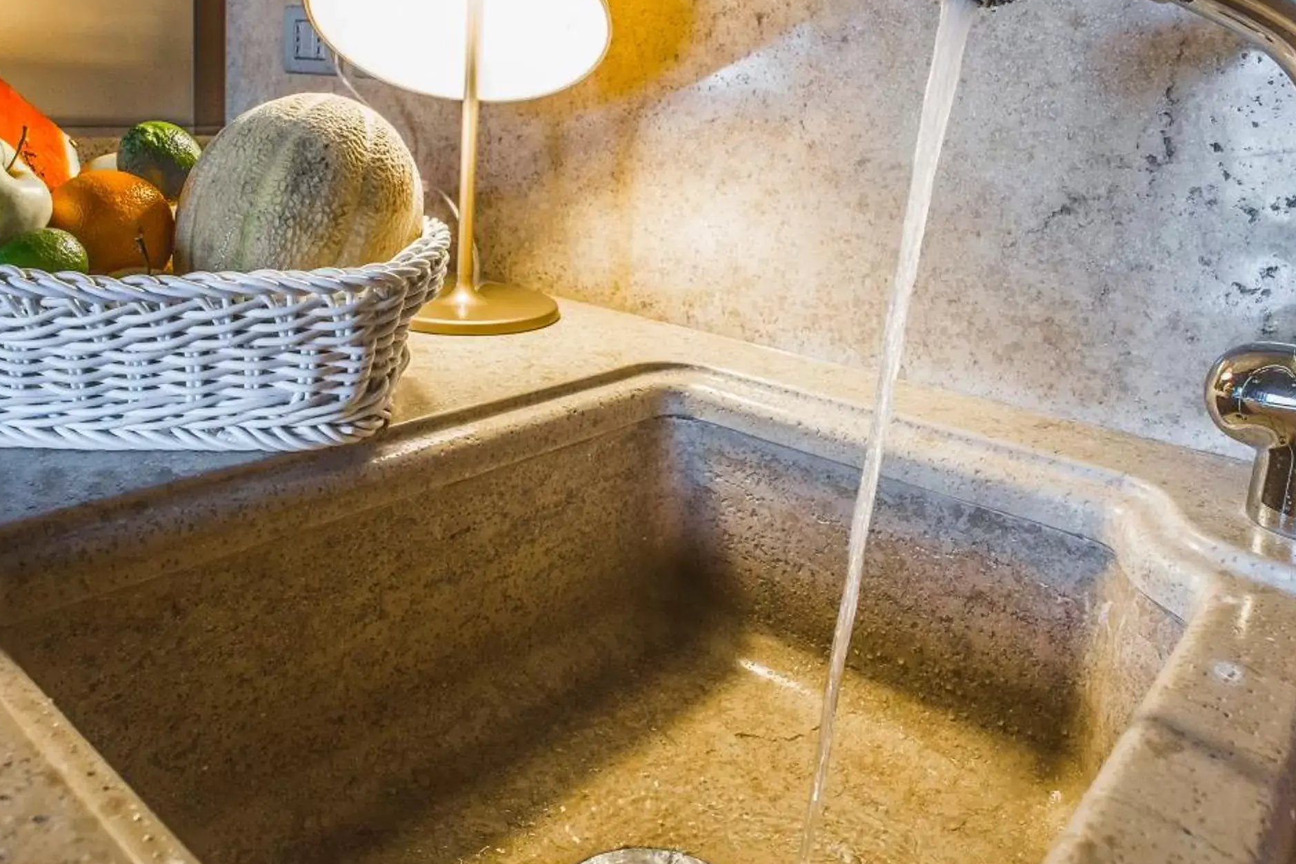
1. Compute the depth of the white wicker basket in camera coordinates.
~0.646 m
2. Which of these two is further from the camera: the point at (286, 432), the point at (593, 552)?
the point at (593, 552)
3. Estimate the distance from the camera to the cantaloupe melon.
~0.717 m
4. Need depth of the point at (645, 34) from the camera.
~1.047 m
